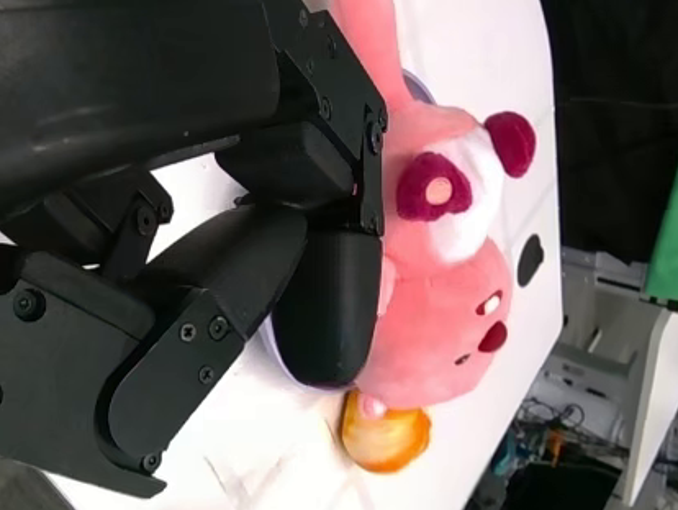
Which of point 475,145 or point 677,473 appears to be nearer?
point 475,145

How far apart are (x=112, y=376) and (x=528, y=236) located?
0.669 metres

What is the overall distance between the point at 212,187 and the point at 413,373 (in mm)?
152

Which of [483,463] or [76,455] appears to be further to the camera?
[483,463]

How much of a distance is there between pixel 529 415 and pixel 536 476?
30.8 centimetres

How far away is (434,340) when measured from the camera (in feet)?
1.179

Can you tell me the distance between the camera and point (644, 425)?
4.324ft

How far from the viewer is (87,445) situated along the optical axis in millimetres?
86

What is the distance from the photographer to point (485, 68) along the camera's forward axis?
0.543 m

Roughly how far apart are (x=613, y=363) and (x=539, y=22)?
37.48 inches

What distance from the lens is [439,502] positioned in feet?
2.274

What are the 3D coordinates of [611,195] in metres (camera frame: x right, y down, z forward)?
(0.411, -0.088, 1.018)

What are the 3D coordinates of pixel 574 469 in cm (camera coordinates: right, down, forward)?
(95.1, 87.5, 266.0)

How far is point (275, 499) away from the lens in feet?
1.443

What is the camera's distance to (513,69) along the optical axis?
58.7 centimetres

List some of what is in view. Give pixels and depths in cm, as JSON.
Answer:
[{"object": "doll", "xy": [456, 264], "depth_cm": 35.4}]

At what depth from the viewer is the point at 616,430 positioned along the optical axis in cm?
243.2

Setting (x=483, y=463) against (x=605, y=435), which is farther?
(x=605, y=435)
